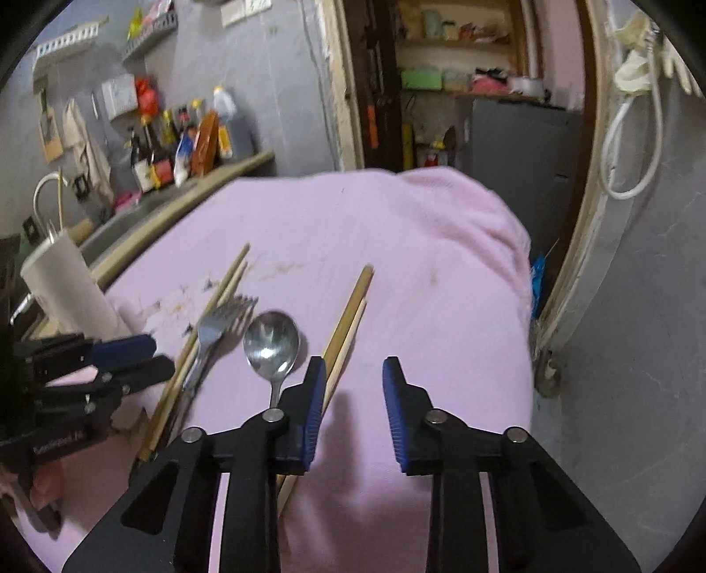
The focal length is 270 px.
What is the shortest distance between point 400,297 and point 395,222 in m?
0.105

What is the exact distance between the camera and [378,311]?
191mm

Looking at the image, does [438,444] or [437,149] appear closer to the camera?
[438,444]

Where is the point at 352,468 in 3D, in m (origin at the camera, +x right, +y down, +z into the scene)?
(0.001, 0.086, 0.114)

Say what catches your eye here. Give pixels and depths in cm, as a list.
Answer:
- spoon [271,341]: 16.2 cm

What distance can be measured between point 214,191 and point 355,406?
1.939 feet

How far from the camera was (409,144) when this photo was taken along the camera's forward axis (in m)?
1.467

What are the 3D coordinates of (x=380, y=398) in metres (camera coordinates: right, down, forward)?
(0.017, 0.058, 0.142)

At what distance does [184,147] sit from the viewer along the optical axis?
0.605m

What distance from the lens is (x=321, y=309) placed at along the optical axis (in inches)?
7.97

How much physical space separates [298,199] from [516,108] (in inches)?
34.93

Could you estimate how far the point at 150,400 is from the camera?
0.151 meters

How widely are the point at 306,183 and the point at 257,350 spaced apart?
309 mm

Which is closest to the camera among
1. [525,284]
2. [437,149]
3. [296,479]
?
[296,479]

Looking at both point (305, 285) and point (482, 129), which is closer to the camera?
point (305, 285)

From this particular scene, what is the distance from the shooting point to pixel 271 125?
0.652 m

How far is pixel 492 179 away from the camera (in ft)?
2.850

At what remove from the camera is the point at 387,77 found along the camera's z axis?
1.052 m
